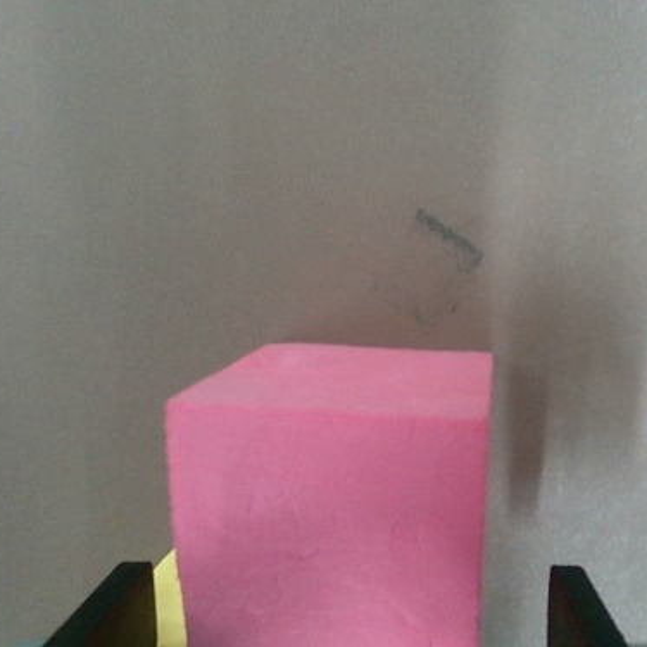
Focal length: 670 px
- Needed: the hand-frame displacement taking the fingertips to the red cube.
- left 0.000 metres; up 0.035 metres; back 0.044 metres
